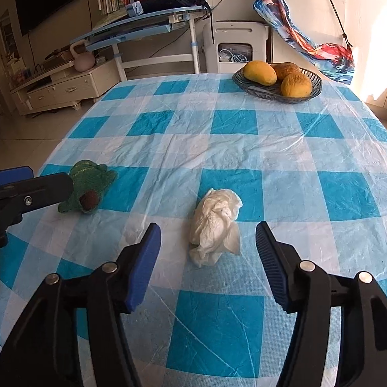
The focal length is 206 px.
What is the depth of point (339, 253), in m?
0.121
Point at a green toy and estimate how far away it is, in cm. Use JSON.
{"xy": [90, 188], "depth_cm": 15.8}
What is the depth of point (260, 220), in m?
0.151
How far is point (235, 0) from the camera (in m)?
0.921
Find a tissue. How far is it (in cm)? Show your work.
Location: (215, 226)
Edges: (190, 226), (238, 229)
Size in the image = √((238 − 190)² + (229 − 226)²) = 48 px
Physical size ≈ 3.3 cm
Depth = focal length × physical size ÷ size in the image = 206 × 3.3 ÷ 48 = 14.2 cm
